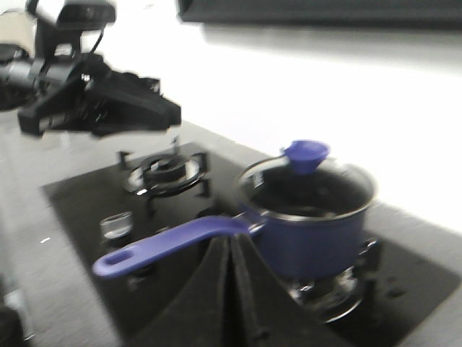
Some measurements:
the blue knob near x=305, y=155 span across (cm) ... 4.7
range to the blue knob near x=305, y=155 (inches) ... 16.3
